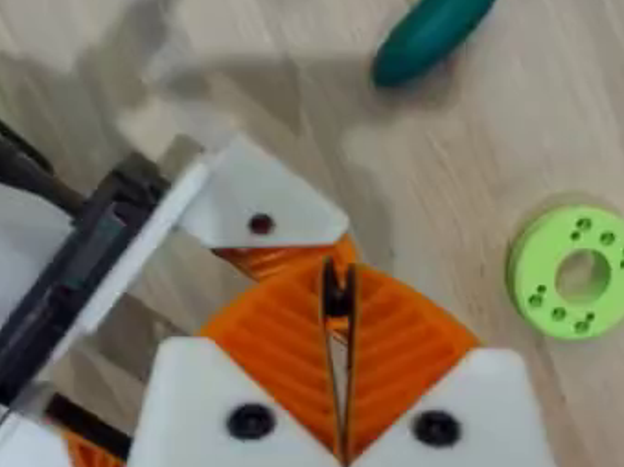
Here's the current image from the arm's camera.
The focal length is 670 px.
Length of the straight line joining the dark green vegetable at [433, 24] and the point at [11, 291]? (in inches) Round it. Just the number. 11
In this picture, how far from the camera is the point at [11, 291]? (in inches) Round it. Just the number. 8
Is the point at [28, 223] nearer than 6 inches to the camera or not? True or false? False.
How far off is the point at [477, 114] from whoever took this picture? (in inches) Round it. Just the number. 17
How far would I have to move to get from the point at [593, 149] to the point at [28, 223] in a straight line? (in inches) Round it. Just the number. 14
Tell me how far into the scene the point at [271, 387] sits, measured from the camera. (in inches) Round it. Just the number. 6
